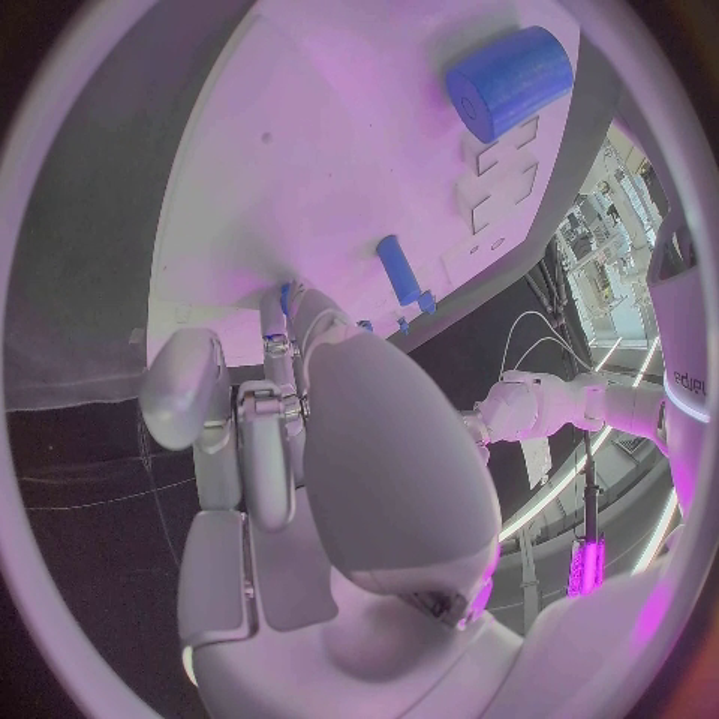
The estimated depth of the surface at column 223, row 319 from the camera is 5.6 in.
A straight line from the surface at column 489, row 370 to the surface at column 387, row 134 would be 30.7 in long.
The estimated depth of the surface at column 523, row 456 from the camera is 34.5 in.
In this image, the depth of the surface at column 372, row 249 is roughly 5.9 in.
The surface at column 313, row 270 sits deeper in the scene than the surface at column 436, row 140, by 2.4 in.
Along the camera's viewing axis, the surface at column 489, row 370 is 26.1 in out.
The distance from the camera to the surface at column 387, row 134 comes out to 2.9 in.
